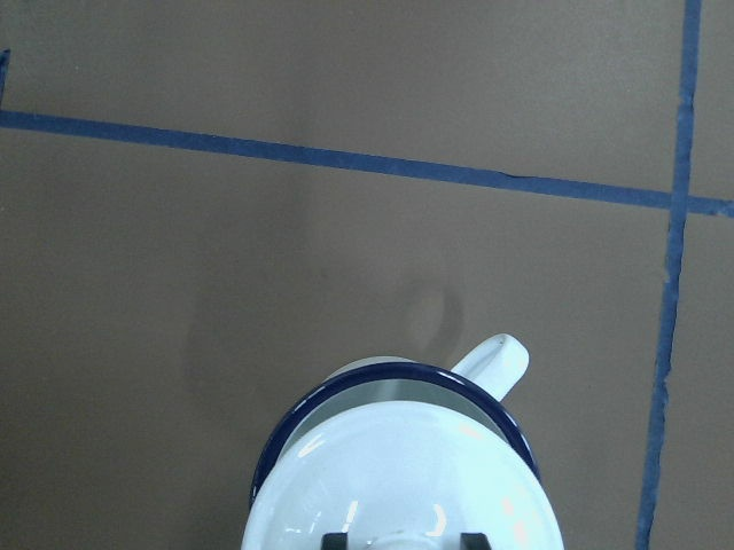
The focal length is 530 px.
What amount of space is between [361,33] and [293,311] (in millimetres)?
164

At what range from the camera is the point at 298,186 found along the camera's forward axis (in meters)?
0.303

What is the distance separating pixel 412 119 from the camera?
30.5cm

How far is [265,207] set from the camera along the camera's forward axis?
0.302 m

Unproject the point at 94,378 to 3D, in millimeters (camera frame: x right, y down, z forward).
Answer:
(-152, 57, 296)

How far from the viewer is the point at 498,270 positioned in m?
0.303

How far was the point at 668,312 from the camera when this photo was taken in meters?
0.304

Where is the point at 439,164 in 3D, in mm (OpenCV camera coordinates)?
(42, -65, 304)

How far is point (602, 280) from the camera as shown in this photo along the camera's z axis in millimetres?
303

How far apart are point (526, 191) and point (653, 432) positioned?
154 millimetres

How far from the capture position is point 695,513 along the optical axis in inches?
11.80

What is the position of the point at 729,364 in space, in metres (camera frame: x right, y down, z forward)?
(0.207, 0.050, 0.303)

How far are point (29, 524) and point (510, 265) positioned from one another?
0.305 meters

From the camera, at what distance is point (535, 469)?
0.206 meters

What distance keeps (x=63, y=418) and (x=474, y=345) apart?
9.15 inches

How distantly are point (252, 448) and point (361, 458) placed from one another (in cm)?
15.4

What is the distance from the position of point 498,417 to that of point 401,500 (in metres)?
0.064

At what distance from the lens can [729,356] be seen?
303 millimetres
